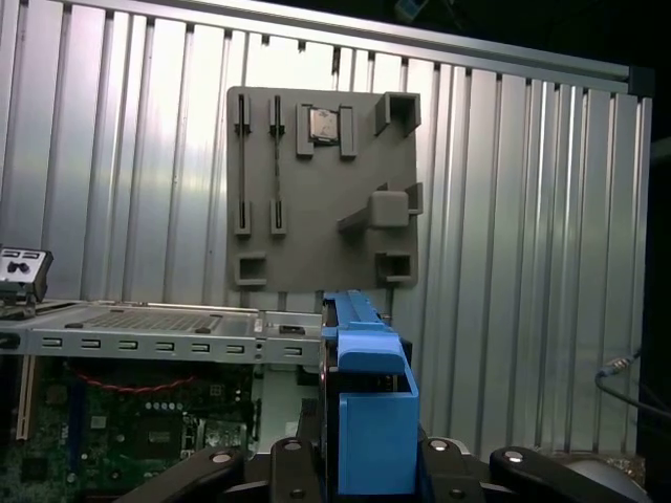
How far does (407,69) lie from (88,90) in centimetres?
34.7

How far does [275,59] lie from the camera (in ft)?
1.490

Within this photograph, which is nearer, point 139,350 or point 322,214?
point 139,350

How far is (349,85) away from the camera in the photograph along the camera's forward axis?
468mm

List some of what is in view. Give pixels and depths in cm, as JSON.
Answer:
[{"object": "grey fixture plate", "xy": [315, 188], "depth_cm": 44.7}]

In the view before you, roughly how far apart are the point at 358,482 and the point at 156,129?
16.66 inches

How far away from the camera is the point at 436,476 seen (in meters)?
0.094

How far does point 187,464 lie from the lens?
0.328ft

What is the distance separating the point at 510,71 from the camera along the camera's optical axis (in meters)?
0.501

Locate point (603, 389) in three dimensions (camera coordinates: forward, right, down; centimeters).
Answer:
(49.8, 32.5, 16.0)

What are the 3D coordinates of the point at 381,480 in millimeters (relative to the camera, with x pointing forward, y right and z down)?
(109, 12, 59)

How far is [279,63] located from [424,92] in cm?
16.9

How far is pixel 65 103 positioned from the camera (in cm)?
41.7

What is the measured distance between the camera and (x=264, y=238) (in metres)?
0.435

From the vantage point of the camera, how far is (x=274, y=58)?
45.4 cm

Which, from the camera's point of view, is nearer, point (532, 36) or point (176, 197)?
point (176, 197)

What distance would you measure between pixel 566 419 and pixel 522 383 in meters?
0.077

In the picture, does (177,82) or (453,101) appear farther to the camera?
(453,101)
